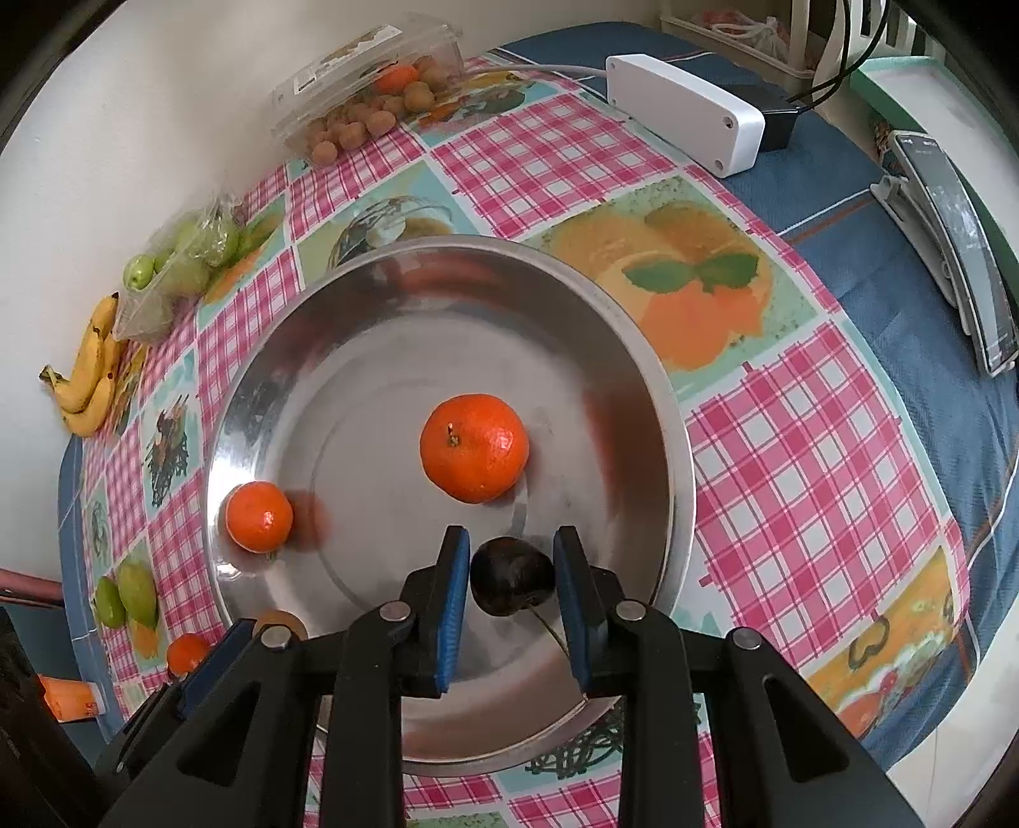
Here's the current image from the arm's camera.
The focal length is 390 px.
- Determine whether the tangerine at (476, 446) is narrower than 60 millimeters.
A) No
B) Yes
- B
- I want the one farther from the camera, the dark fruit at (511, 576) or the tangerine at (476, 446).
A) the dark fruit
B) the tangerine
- B
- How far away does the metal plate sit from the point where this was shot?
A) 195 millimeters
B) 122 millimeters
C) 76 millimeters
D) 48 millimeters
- A
